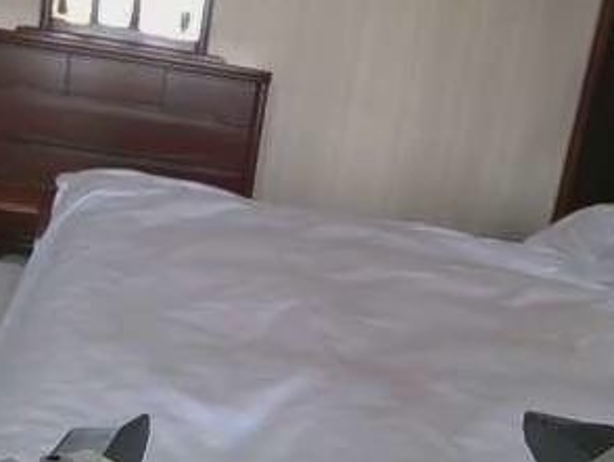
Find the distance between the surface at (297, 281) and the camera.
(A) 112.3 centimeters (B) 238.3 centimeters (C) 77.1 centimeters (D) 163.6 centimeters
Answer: (A)
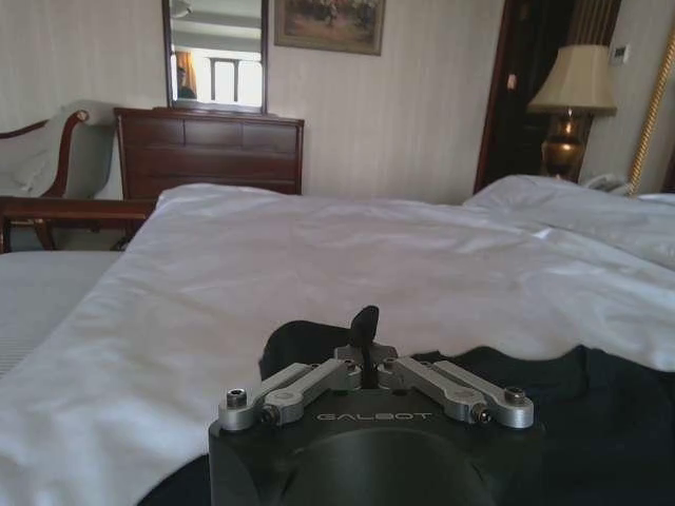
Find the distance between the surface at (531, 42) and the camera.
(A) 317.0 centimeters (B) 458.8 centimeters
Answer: (A)
